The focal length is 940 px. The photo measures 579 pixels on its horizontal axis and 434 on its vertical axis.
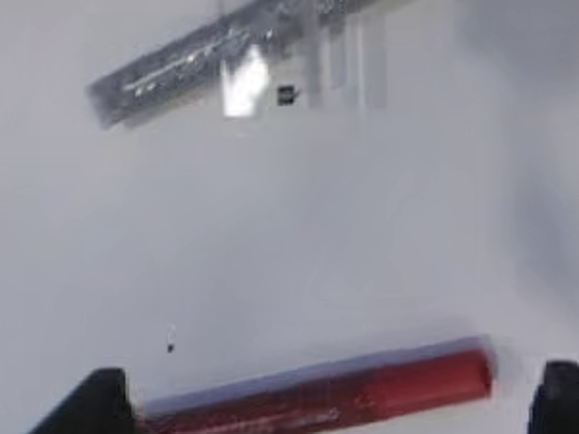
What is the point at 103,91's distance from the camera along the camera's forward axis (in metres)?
0.293

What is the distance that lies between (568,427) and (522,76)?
15.8cm

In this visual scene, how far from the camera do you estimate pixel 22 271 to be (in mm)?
319

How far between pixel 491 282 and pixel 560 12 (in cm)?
7.3

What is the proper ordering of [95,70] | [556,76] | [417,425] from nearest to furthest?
[556,76]
[417,425]
[95,70]

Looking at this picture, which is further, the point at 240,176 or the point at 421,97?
the point at 240,176

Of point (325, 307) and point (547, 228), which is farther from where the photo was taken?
point (325, 307)

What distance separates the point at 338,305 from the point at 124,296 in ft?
0.240

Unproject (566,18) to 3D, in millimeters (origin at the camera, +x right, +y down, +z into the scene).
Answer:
(70, -50, 237)

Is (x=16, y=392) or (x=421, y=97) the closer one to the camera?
(x=421, y=97)

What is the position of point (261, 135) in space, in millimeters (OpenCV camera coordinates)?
(-8, -24, 277)

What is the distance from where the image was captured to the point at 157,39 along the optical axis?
0.948 ft

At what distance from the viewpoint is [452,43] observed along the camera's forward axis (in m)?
0.250

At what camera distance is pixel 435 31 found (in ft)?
0.826

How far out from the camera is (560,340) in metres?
0.246

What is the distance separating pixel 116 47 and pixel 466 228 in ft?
0.403

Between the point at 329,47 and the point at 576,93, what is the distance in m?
0.070

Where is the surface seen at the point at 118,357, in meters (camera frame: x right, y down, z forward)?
(-0.054, 0.045, 0.306)

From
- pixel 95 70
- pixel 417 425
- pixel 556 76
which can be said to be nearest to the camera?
pixel 556 76

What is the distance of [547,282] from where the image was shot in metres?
0.246

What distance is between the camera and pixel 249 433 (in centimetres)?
27.3

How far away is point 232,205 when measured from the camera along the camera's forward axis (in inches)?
11.15

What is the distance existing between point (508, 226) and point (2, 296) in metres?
0.173
